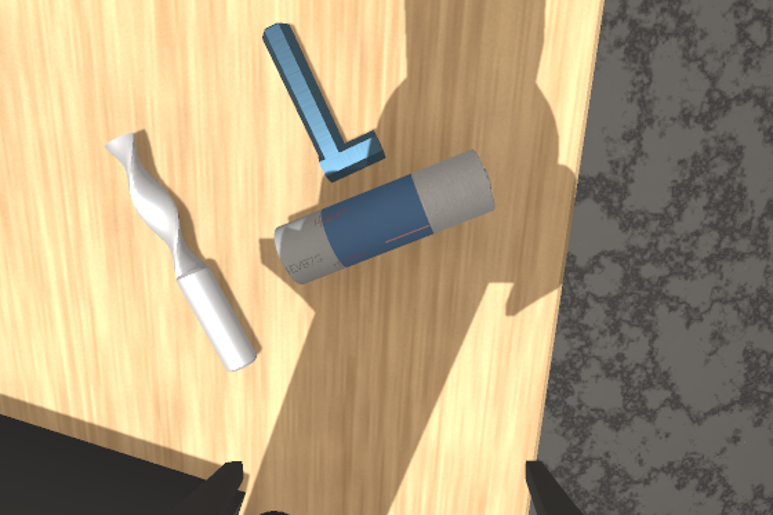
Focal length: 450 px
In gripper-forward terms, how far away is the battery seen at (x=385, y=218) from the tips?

5.0 cm

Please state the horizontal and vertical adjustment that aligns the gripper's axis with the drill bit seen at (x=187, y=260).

left 7.3 cm, up 3.8 cm

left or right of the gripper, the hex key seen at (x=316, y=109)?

left

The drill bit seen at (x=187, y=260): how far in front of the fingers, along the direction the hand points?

6.2 cm

